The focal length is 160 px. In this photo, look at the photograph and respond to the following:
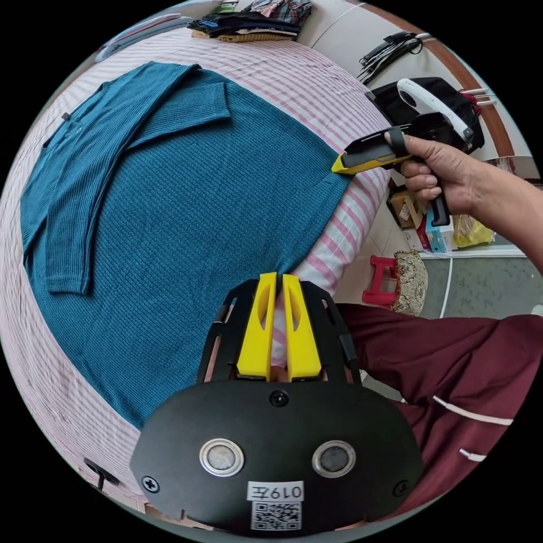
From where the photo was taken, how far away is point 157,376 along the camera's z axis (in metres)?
0.16

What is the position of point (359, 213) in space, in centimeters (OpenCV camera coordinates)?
(15.4, -11.2, 25.5)

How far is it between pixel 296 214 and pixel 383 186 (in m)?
0.28

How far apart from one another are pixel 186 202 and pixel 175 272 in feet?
0.29

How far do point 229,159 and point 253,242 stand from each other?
0.428ft

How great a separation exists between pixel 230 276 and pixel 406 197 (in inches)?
71.28

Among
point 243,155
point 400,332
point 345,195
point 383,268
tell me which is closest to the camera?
point 243,155

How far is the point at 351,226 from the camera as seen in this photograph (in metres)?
0.25

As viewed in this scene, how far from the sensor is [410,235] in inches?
56.16

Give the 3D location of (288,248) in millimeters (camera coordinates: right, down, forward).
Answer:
(18, -36, 210)

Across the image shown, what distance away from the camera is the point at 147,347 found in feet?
0.52

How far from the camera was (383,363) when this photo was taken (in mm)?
299

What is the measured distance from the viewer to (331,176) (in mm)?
235

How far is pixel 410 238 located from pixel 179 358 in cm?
223.1

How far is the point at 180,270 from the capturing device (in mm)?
173

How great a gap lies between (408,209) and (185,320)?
194.0cm

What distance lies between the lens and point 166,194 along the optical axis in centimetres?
16.2

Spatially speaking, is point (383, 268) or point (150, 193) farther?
point (383, 268)

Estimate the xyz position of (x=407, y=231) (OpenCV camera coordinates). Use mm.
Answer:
(1531, -500, 1424)

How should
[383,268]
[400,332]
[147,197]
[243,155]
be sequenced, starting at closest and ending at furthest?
[147,197] < [243,155] < [400,332] < [383,268]

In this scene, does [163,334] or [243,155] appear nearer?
[163,334]

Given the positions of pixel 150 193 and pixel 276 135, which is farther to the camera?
pixel 276 135

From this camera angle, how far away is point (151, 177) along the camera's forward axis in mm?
151
